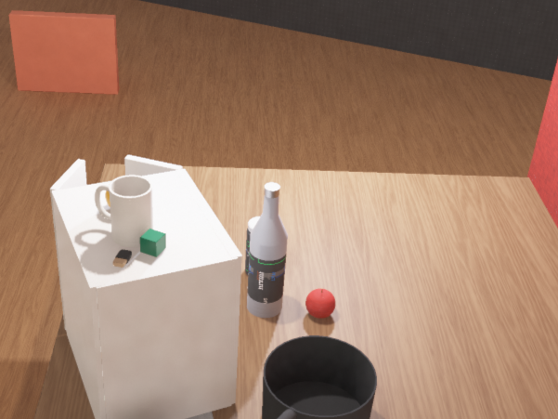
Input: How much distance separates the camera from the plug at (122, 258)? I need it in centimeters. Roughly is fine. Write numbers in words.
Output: One hundred thirty centimetres.
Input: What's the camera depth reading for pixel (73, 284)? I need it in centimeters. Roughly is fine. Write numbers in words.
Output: One hundred forty-two centimetres.
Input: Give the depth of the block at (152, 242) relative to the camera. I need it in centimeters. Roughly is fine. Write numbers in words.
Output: One hundred thirty-one centimetres.
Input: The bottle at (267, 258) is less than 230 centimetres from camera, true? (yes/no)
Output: Yes.
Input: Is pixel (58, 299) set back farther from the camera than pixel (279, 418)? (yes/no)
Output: Yes.
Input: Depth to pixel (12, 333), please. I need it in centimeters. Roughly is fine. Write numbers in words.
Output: Two hundred sixty-six centimetres.
